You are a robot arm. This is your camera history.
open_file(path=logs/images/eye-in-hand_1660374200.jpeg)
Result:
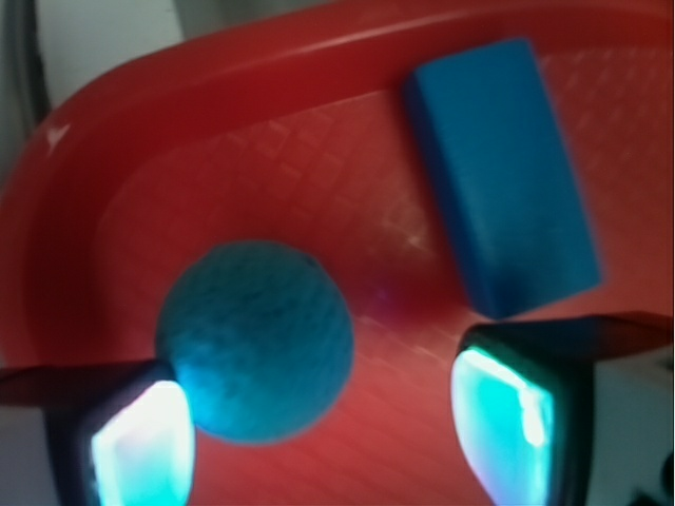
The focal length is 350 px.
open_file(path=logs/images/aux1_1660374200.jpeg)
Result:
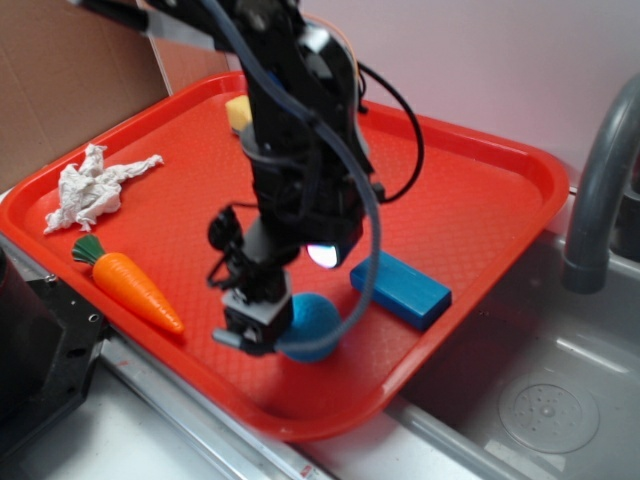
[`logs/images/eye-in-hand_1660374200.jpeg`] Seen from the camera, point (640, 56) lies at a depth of 99mm.
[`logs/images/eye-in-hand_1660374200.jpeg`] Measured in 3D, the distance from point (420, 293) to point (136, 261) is 86mm.
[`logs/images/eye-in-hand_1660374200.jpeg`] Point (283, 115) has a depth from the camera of 100mm.
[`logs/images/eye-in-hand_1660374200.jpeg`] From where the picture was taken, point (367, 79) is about 95mm away.
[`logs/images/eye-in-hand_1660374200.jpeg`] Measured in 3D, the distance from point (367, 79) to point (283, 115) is 26mm.
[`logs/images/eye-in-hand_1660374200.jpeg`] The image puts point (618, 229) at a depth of 104mm.
